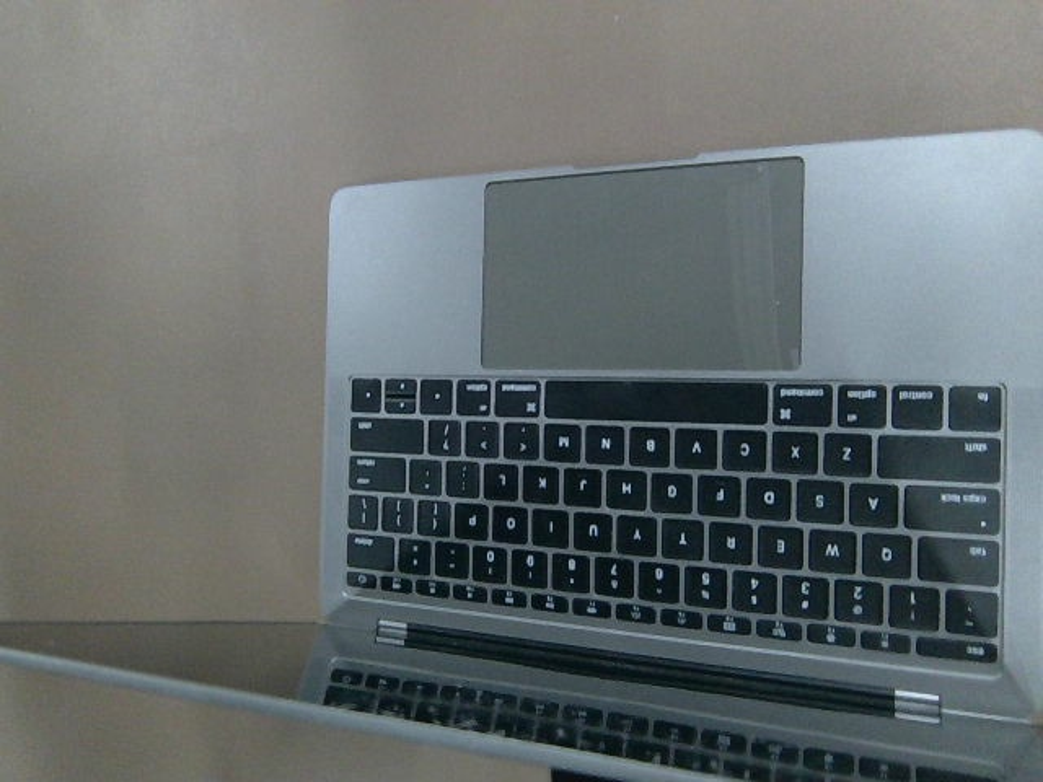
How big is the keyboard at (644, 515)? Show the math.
True size ≈ 28.1 cm
Endpoints: (346, 509), (1002, 524)
Size in pixels = √((1002 − 346)² + (524 − 509)²) = 656 px
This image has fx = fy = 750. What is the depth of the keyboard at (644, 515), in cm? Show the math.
Distance from the camera = focal length × true size / size in pixels = 750 × 28.1 / 656 = 32.1 cm
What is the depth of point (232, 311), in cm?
40.4
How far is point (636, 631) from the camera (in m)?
0.319
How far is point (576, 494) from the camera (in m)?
0.329
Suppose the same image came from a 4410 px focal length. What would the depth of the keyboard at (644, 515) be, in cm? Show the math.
Distance from the camera = focal length × true size / size in pixels = 4410 × 28.1 / 656 = 188.9 cm
